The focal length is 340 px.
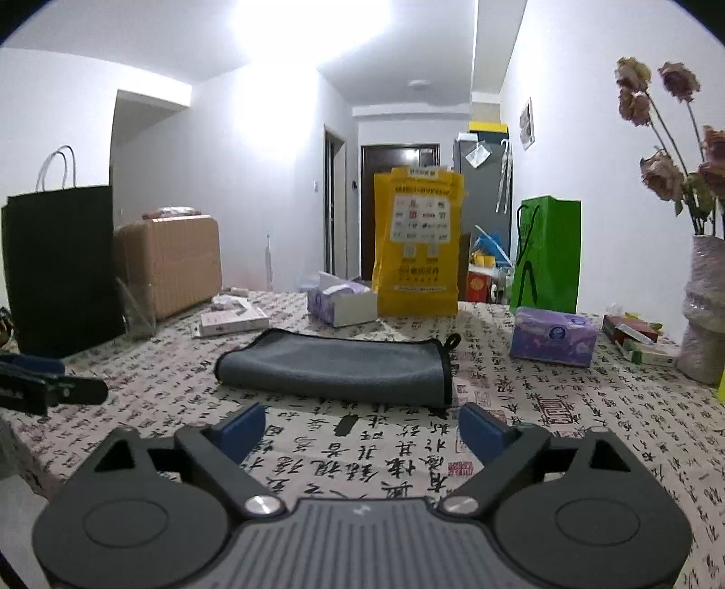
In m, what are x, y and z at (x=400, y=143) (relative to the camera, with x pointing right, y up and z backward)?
(0.522, 2.656, -4.340)

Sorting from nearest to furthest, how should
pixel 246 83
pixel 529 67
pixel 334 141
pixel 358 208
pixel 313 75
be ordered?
pixel 529 67 < pixel 246 83 < pixel 313 75 < pixel 334 141 < pixel 358 208

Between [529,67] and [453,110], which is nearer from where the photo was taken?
[529,67]

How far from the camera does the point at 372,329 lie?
0.620 metres

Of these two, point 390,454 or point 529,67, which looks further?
point 529,67

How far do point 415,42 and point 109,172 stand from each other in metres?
4.025

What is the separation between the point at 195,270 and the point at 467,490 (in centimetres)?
84.8

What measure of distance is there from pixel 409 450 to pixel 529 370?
0.247 metres

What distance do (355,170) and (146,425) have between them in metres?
4.831

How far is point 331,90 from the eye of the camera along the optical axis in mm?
3318

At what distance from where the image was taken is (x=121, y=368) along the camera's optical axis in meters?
0.432

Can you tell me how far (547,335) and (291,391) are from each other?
1.191 feet

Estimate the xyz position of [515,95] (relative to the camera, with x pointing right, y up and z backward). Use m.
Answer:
(1.270, 1.937, -2.116)

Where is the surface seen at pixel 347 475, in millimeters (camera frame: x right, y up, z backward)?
(-14, -121, -258)

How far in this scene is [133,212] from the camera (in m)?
3.276

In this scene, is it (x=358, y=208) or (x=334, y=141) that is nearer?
(x=334, y=141)

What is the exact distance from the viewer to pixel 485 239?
2.632 m

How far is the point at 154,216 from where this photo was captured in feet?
2.060

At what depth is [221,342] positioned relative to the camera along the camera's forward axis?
55.1 centimetres

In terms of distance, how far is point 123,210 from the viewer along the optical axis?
3.306 metres

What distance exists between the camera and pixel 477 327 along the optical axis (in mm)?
627

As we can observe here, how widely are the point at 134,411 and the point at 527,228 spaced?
29.83 inches

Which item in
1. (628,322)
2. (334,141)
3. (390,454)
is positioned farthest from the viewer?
(334,141)
